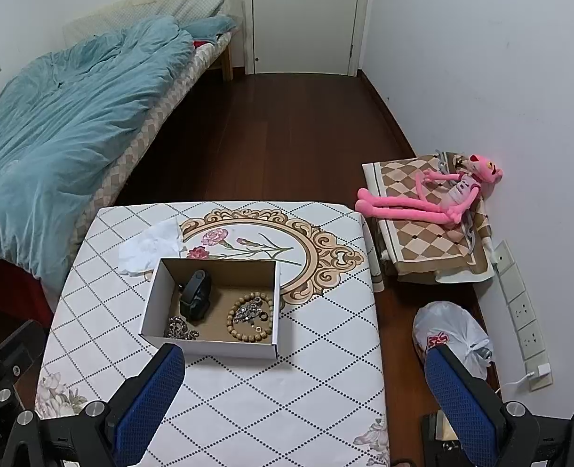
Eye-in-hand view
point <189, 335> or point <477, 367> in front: point <189, 335>
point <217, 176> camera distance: 130 cm
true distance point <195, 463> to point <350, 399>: 23 cm
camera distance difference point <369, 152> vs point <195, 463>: 117 cm
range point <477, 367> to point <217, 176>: 126 cm
